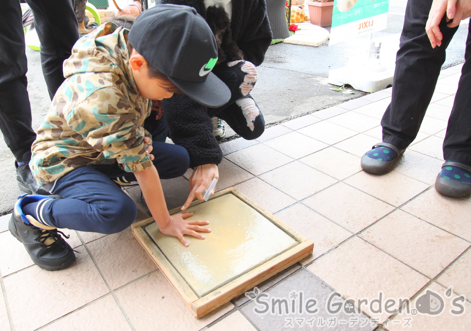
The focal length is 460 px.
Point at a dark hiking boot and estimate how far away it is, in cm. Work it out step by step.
Position in the image: (40, 237)
Edges: (14, 205), (64, 268)
Size in the image = sqrt((64 - 14)**2 + (268 - 205)**2) = 80 px
Real size ~ 21.1 cm
Distance = focal length * real size / size in the image = 460 * 21.1 / 80 = 121.3 cm
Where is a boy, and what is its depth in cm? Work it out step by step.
Position in the image: (116, 131)
Edges: (40, 267), (185, 6)
Size in the image = sqrt((185 - 40)**2 + (267 - 6)**2) = 299 px
Real size ~ 73.7 cm
Distance = focal length * real size / size in the image = 460 * 73.7 / 299 = 113.4 cm
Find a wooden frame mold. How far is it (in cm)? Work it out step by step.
Position in the image: (235, 283)
Edges: (159, 268), (312, 252)
Size in the image = sqrt((312 - 159)**2 + (268 - 252)**2) = 154 px
Real size ~ 39.0 cm
Distance = focal length * real size / size in the image = 460 * 39.0 / 154 = 116.5 cm
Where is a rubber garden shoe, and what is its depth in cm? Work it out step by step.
Position in the image: (380, 158)
Edges: (361, 168), (404, 149)
Size in the image = sqrt((404 - 361)**2 + (168 - 149)**2) = 47 px
Real size ~ 16.7 cm
Distance = focal length * real size / size in the image = 460 * 16.7 / 47 = 163.4 cm
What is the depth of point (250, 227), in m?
1.312
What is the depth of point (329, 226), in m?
1.366
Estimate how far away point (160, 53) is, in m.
1.013
